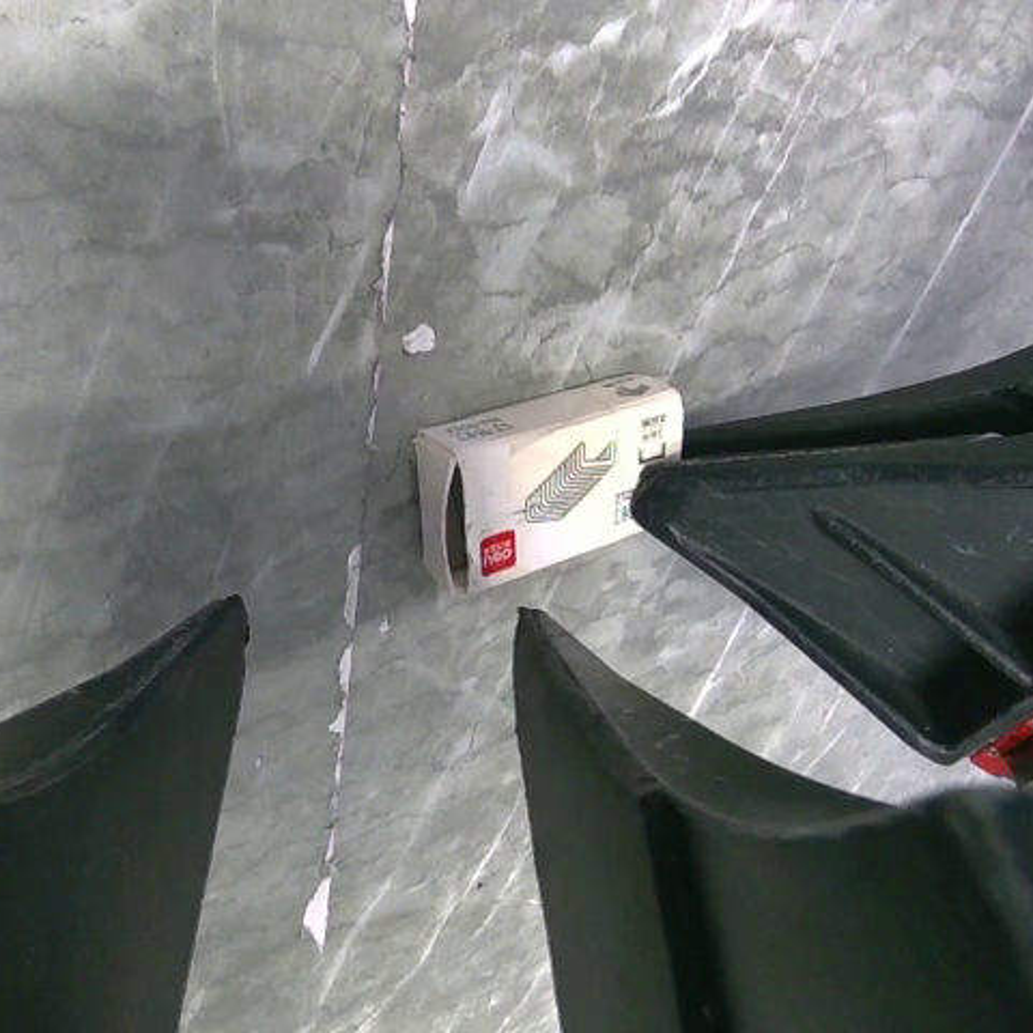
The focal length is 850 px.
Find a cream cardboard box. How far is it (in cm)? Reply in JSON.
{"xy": [526, 485], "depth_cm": 16.3}
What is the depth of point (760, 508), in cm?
16.6
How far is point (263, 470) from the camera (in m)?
0.154
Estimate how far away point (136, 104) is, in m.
0.122
